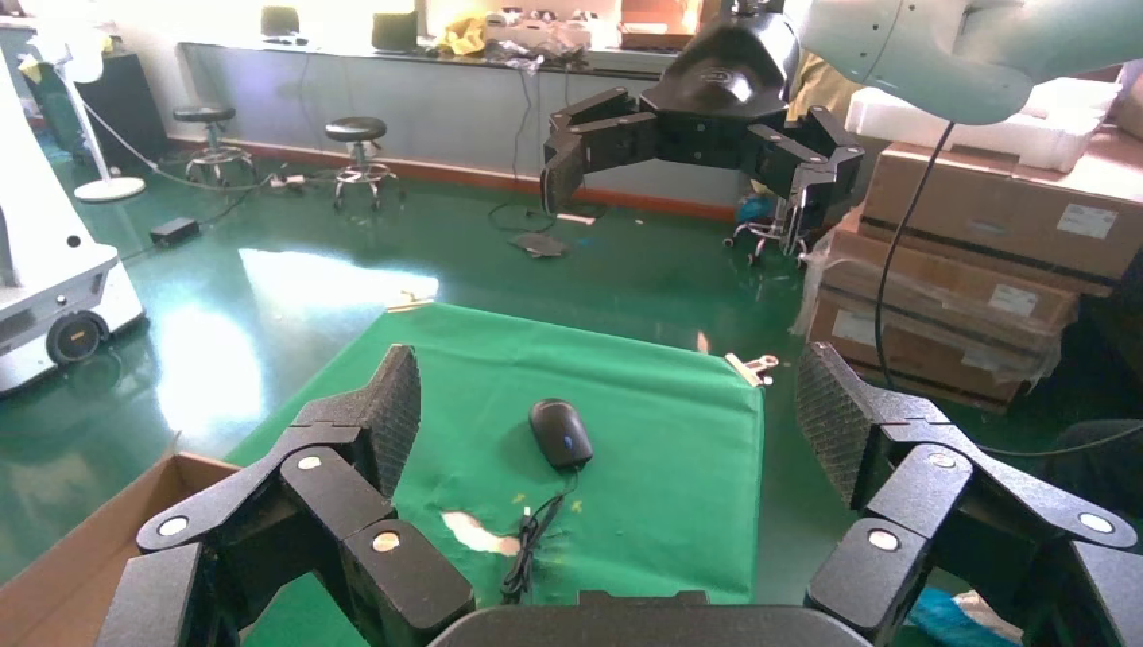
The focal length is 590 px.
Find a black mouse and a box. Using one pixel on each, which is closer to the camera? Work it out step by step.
Black mouse: pixel (561, 433), depth ≈ 68.1 cm
Box: pixel (74, 572), depth ≈ 51.2 cm
Comparison: 51.2 < 68.1
Closer to the camera: box
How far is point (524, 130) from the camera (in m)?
3.350
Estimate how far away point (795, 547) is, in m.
1.522
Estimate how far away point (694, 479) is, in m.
0.673
